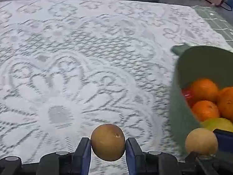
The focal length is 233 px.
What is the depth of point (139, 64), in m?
0.383
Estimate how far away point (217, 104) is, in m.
0.298
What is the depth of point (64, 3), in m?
0.488
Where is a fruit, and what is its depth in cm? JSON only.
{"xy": [108, 142], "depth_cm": 14.7}
